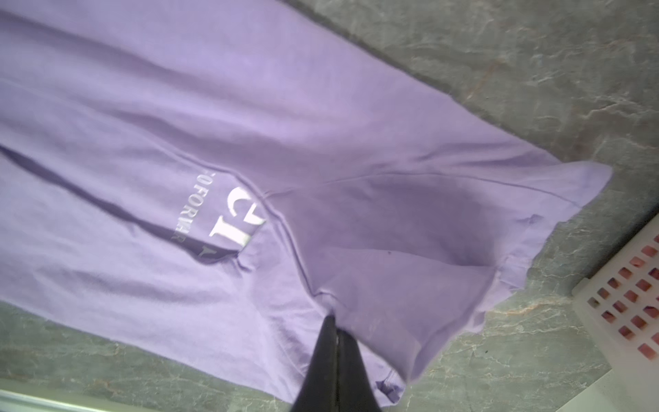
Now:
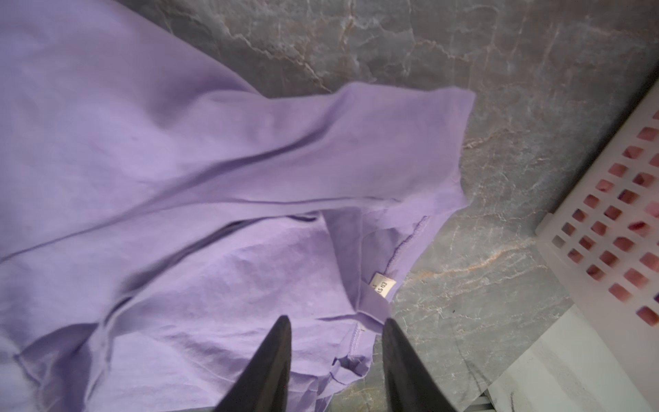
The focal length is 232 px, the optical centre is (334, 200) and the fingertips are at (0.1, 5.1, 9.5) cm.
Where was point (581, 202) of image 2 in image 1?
[616, 272]
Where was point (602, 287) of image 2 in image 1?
[632, 346]
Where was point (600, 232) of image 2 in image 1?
[632, 299]
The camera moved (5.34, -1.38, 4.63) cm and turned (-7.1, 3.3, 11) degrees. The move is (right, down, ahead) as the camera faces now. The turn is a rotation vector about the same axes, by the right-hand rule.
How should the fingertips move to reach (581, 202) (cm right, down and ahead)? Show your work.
In image 1: (616, 272)
Lens distortion: small, but non-square pixels can throw off triangulation
Depth: about 15.3 cm
Right of the camera = (x - centre x) * depth / focal length = (581 - 334) * 15.3 / 232 = 16.3 cm
Down from the camera = (y - centre y) * depth / focal length = (202 - 200) * 15.3 / 232 = 0.1 cm
From the fingertips = (right, down, depth) - fingertips = (16.3, 0.1, 15.3) - (0.1, 5.1, 9.5) = (16.2, -5.0, 5.8) cm
If I closed now, would that point be between the fingertips? no
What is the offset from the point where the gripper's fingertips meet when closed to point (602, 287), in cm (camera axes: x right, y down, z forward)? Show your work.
In image 1: (632, 346)
Lens distortion: small, but non-square pixels can throw off triangulation
Depth: about 13.3 cm
Right of the camera: about 15.4 cm
Down from the camera: about 4.7 cm
From the fingertips = (right, down, depth) - fingertips = (15.4, 4.7, 13.3) - (0.1, 5.1, 9.5) = (15.3, -0.4, 3.8) cm
If I closed now, would that point be between the fingertips? no
